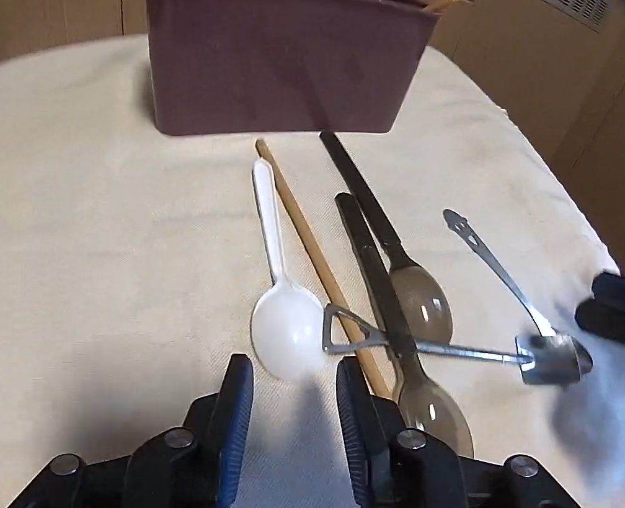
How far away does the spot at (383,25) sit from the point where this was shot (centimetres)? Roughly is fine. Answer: ~20 cm
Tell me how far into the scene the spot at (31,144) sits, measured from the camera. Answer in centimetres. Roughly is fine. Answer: ~21 cm
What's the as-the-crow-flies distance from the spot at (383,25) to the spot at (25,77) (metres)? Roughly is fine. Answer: ~0.33 m
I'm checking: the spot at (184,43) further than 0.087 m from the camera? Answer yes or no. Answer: yes
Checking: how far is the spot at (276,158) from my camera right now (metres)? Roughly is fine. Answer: ~0.24 m
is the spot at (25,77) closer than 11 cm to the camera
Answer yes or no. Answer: no
